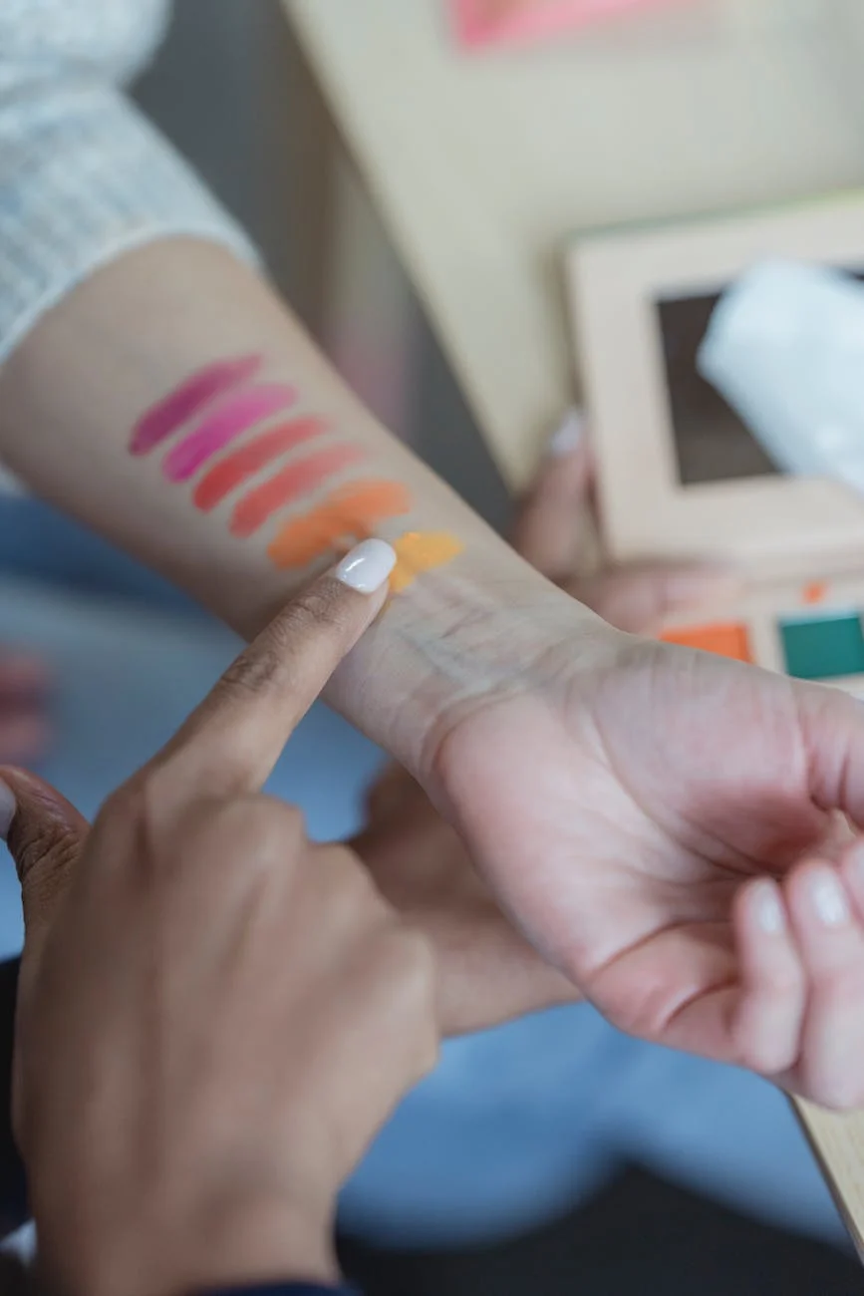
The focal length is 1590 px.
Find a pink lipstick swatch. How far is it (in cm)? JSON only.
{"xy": [225, 427], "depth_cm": 35.6}
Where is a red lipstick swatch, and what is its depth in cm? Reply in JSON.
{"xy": [290, 487], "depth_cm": 35.0}
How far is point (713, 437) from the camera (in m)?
0.363
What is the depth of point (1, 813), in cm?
29.9
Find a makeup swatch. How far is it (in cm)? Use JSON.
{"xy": [338, 521], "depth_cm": 34.5}
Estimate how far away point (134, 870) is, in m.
0.261
